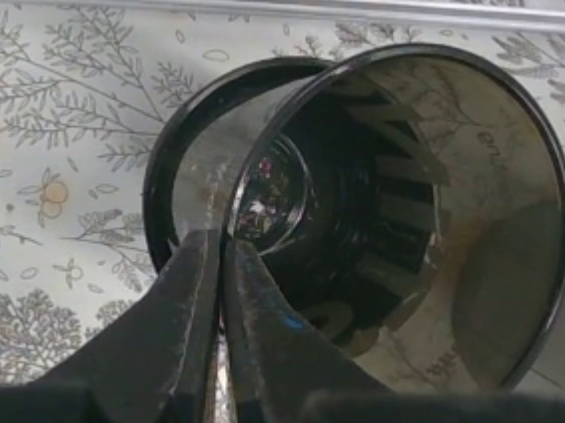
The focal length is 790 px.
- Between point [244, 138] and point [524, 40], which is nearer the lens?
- Point [244, 138]
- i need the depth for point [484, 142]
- 7.7 inches
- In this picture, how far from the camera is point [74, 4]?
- 13.0 inches
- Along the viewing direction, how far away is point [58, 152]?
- 13.2 inches
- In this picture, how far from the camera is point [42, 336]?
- 13.5 inches
